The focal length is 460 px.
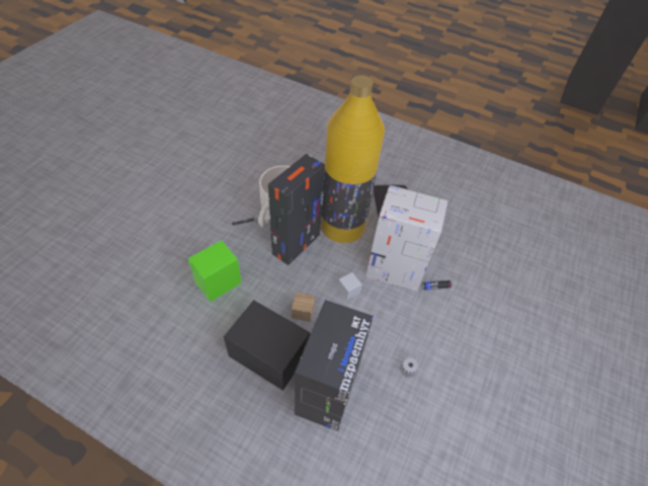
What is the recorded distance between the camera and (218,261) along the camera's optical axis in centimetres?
73.0

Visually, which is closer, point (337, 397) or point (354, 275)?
point (337, 397)

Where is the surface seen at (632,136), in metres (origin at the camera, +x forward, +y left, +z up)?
(2.114, -1.415, 0.490)

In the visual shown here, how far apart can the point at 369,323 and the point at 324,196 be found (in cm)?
28.8

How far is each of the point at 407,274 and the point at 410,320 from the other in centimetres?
7.6

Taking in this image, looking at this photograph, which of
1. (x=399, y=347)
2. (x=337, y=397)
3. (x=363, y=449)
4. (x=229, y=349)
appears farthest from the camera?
(x=399, y=347)

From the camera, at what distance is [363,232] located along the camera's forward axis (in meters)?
0.872

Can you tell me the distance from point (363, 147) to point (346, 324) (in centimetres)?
26.4

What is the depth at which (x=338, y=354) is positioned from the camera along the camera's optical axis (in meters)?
0.553

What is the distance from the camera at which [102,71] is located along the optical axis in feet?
3.762

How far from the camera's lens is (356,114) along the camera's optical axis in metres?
0.655

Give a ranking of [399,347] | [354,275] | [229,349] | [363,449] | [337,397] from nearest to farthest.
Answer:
[337,397], [363,449], [229,349], [399,347], [354,275]

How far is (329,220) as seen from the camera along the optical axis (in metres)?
0.822

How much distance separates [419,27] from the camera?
103.03 inches

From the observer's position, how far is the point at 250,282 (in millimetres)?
794

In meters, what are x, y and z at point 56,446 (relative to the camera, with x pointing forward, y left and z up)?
(1.190, 0.692, -0.524)

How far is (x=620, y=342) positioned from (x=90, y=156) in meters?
1.056

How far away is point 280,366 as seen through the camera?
63.3 cm

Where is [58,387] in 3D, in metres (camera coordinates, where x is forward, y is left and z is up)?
(0.669, 0.386, -0.209)

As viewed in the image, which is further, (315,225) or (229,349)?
(315,225)

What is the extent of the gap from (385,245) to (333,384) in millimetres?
270

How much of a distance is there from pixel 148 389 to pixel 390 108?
178.1 centimetres
